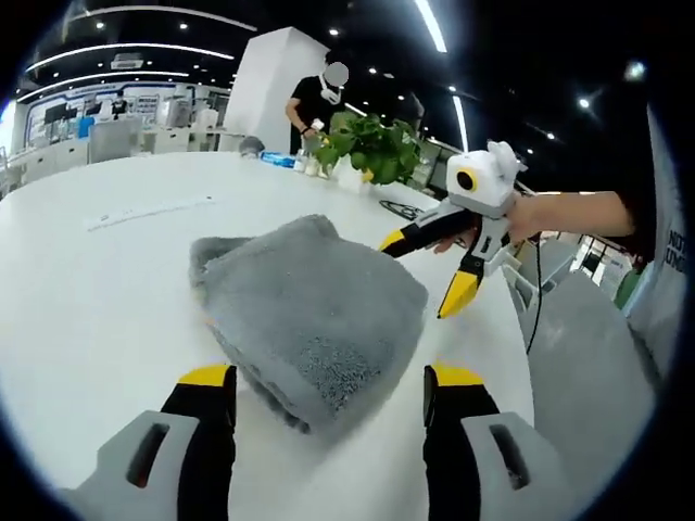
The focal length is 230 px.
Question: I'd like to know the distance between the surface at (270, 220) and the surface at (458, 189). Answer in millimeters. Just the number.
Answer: 289

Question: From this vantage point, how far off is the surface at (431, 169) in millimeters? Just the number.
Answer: 5388

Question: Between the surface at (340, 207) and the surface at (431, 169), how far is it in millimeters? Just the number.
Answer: 5890

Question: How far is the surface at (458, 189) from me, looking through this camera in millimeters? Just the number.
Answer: 225

